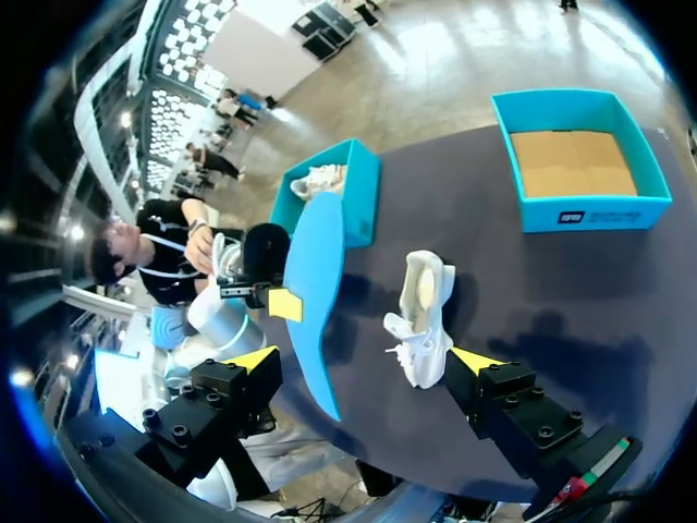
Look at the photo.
How far is it from point (261,151) over to point (334,114)? Measure in m. 2.148 m
How far is it from point (241,287) over to point (227,287)? Measure in m. 0.020 m
How far is it from point (379,313) over to point (268,105)? Measure in m. 6.421 m
Say the depth of point (365,172). Measure in m. 0.638 m
From the camera, how far is point (268,105)? Measure in m. 4.525 m
From this vantage point, how far off is point (334,114)? Measure in m. 2.521 m
